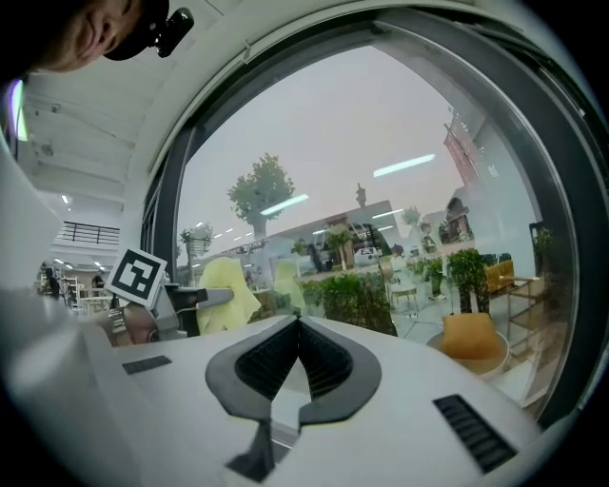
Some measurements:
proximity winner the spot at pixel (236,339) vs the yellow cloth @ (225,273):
the spot at pixel (236,339)
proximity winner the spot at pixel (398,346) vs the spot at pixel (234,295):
the spot at pixel (398,346)
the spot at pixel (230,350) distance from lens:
129 mm
